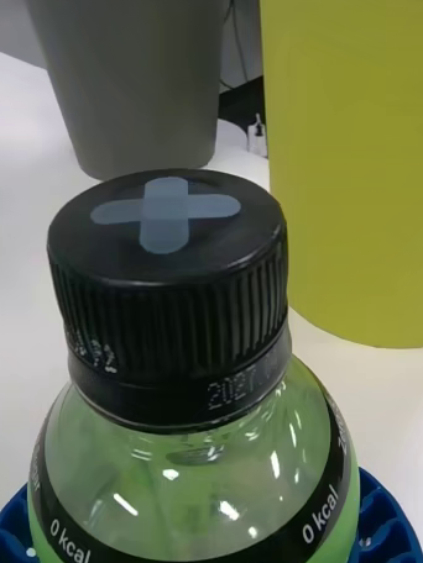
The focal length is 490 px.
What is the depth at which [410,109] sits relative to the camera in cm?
21.5

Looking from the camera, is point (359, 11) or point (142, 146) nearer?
point (359, 11)

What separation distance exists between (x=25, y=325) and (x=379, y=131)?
0.268 meters

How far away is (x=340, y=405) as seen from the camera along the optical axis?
291 mm

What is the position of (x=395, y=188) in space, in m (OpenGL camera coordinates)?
(0.090, 0.046, -0.243)

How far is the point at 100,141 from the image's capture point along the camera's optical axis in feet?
1.573

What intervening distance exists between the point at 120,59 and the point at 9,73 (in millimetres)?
489

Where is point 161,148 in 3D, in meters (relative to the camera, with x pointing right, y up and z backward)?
(-0.049, 0.129, -0.482)

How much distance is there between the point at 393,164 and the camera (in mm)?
235

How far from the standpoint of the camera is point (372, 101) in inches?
8.68

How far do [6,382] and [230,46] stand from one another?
2540 millimetres

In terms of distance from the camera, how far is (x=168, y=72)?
43.4cm

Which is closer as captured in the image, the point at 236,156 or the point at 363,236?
the point at 363,236

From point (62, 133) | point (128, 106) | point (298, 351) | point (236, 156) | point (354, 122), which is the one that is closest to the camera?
point (354, 122)

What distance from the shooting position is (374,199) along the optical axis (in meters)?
0.252

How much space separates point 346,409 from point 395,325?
0.208ft

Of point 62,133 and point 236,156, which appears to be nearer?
point 236,156

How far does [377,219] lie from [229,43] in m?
2.517

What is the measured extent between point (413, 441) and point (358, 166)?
155mm

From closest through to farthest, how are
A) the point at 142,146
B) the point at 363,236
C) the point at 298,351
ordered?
the point at 363,236, the point at 298,351, the point at 142,146

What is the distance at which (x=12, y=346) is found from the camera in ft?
1.108

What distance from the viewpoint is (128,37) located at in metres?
0.404

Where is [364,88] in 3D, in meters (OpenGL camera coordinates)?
(0.067, 0.085, -0.219)
